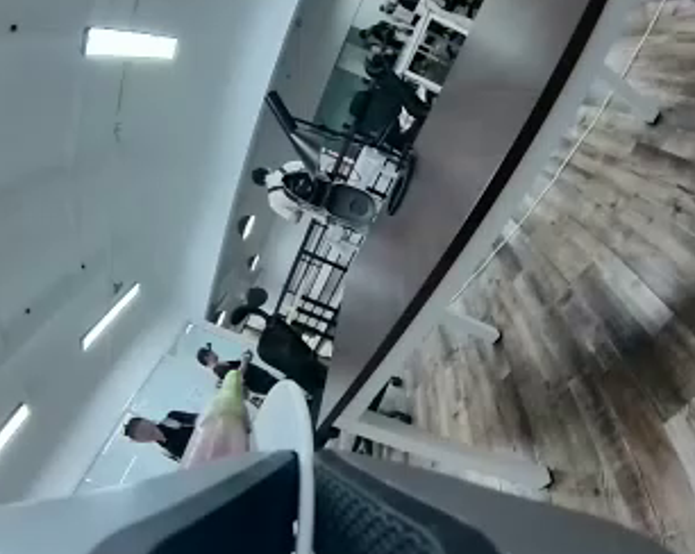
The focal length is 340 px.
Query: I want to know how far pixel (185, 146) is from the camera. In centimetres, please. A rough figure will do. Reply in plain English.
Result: From the lens, pixel (185, 146) is about 419 cm away.
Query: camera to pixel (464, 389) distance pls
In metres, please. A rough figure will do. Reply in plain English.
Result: From where the picture was taken, pixel (464, 389) is about 1.59 m away.
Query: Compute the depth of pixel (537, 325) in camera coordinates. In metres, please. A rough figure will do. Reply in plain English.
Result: The estimated depth of pixel (537, 325) from the camera is 1.31 m.
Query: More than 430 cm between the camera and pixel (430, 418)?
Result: No.
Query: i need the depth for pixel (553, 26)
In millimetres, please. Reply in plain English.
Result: From the viewpoint of this photo, pixel (553, 26) is 429 mm away.
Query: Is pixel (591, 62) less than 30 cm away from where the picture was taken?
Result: No.
